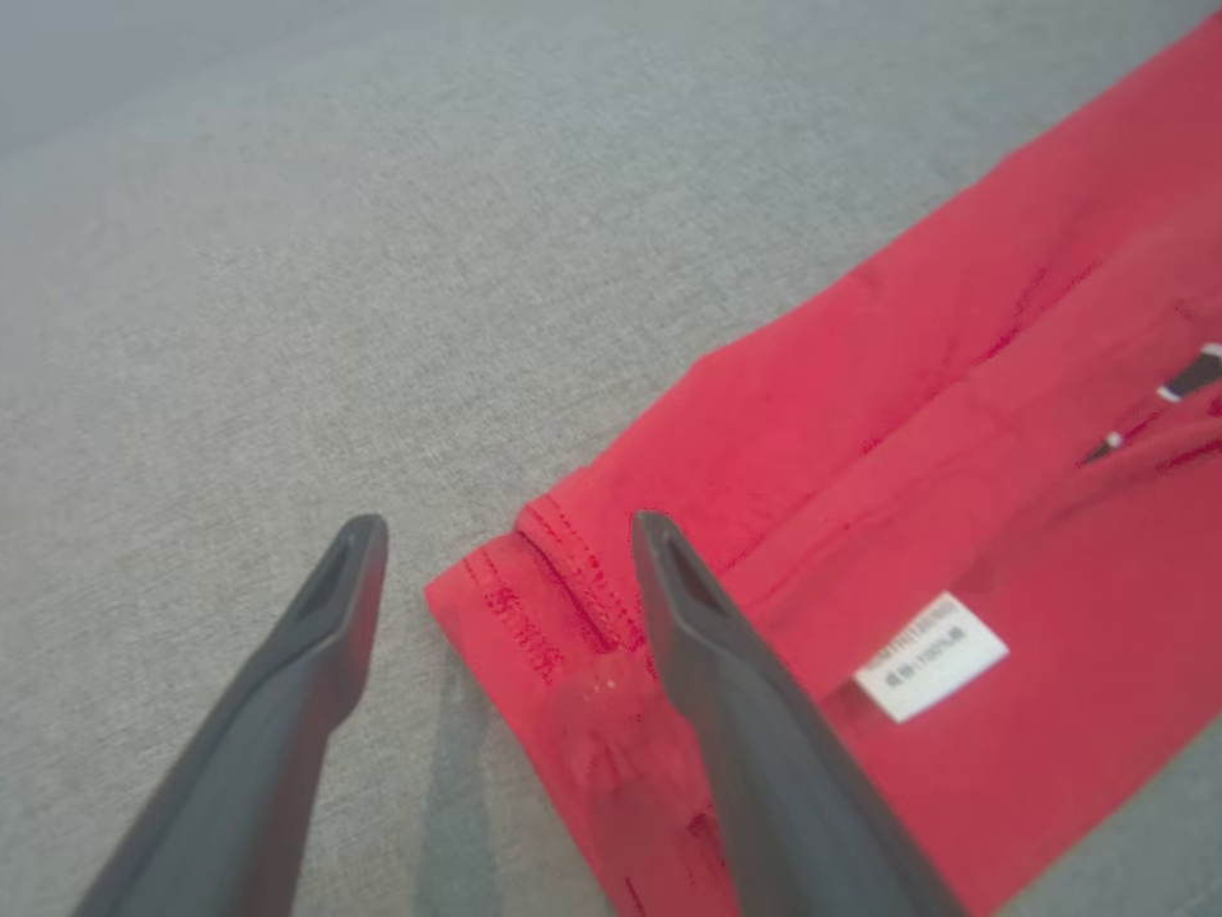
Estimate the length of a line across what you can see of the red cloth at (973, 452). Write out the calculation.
Actual size ≈ 13.2 cm
Edge pixels: (853, 272), (1174, 753)
Size in the image = sqrt((1174 - 853)^2 + (753 - 272)^2) = 578 px
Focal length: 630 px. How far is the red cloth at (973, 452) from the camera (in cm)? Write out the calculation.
Distance = focal length * actual size / size in the image = 630 * 13.2 / 578 = 14.4 cm
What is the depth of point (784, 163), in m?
0.212
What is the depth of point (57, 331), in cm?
21.7
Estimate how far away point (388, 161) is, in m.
0.239
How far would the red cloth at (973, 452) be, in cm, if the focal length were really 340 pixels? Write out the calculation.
Distance = focal length * actual size / size in the image = 340 * 13.2 / 578 = 7.8 cm
